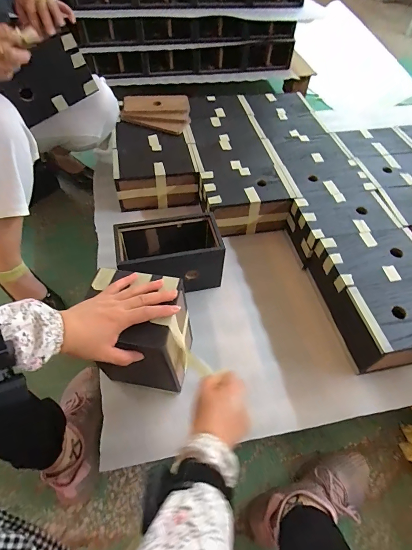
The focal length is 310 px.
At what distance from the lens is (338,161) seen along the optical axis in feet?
2.859

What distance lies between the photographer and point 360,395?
59.2cm

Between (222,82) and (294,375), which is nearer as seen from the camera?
(294,375)

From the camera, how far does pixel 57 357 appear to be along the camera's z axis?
30.58 inches

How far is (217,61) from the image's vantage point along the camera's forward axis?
1.338 m

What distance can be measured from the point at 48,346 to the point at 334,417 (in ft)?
1.615

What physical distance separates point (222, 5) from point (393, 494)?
5.263 ft

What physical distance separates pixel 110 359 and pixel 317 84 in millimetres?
1744

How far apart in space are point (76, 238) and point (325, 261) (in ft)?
2.471

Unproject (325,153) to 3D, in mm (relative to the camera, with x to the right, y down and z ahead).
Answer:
(343, -349, 900)

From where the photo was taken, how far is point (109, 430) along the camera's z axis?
0.549 meters

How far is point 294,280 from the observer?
0.783m

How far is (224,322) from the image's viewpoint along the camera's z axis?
697 millimetres

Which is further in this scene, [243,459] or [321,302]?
[321,302]

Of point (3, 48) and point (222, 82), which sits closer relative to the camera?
point (3, 48)

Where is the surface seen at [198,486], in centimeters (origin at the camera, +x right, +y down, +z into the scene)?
(-0.8, 22.0, 32.5)

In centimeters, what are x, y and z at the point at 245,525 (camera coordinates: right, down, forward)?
(7.6, 47.8, 59.9)

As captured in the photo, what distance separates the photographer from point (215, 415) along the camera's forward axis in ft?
1.366

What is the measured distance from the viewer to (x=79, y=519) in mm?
584

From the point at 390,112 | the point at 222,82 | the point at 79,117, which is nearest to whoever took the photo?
the point at 79,117

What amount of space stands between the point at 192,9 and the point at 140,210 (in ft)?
2.848

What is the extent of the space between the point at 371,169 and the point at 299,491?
79.7cm

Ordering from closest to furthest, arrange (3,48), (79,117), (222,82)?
(3,48), (79,117), (222,82)
